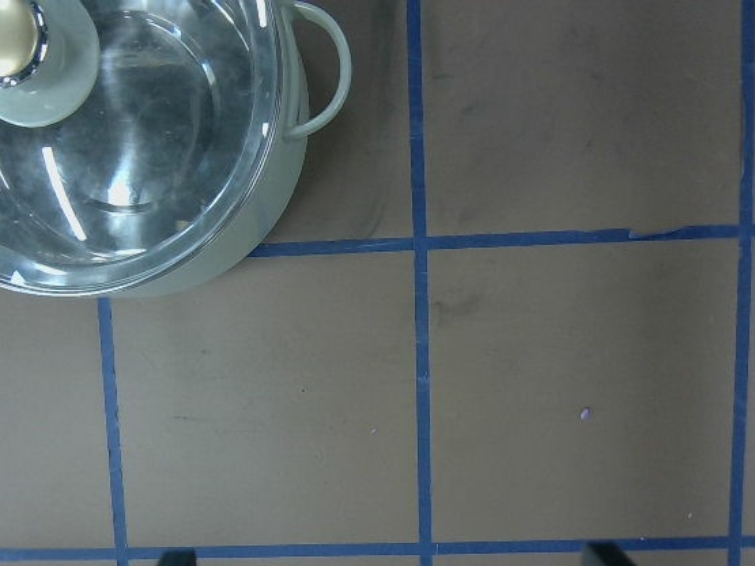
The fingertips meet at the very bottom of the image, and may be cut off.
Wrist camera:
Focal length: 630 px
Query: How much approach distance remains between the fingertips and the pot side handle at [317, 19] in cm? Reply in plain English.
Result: 19.5 centimeters along the approach axis.
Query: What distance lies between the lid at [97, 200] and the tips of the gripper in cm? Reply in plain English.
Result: Roughly 29.0 centimeters.
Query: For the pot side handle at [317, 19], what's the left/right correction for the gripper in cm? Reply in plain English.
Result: My estimate is 2.3 centimeters to the left.
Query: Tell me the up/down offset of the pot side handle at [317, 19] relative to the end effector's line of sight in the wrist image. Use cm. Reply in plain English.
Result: Estimate: 20.5 centimeters up.
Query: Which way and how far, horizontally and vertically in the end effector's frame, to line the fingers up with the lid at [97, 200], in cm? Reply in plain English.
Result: It's 15.3 centimeters to the left and 11.2 centimeters up in the gripper's frame.
